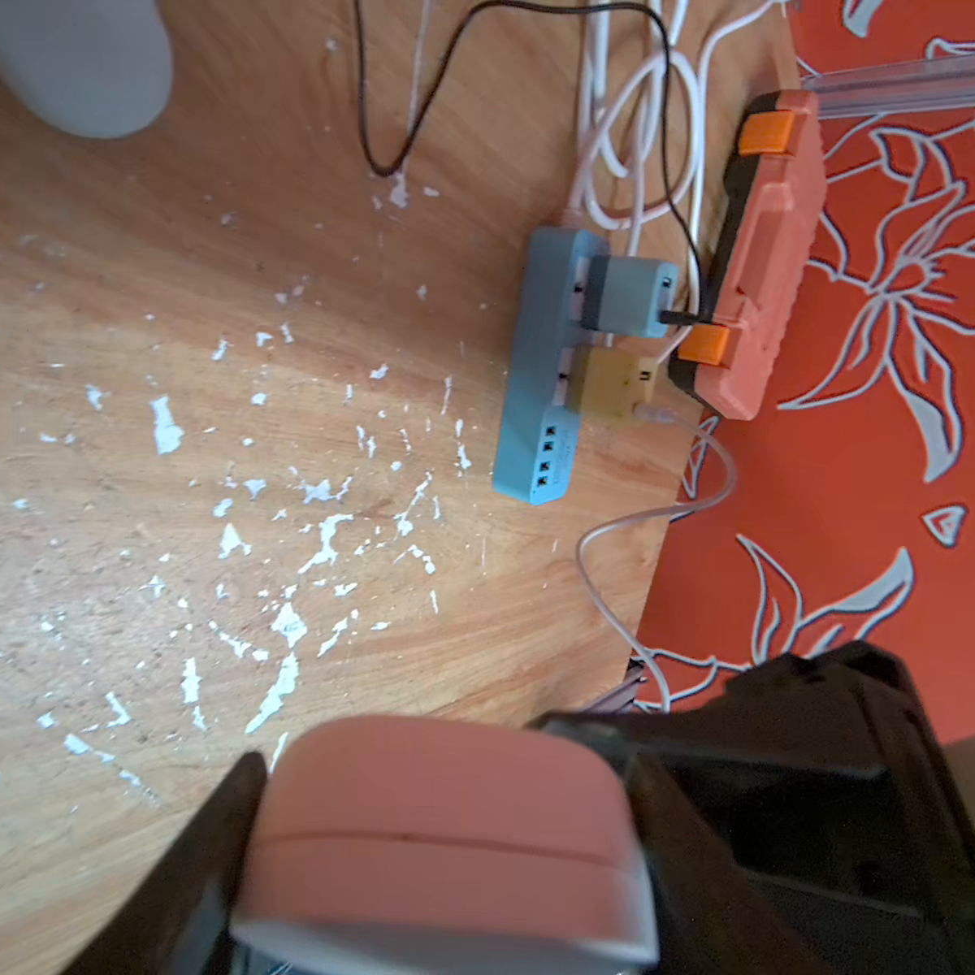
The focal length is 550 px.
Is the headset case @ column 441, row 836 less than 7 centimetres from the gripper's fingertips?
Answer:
Yes
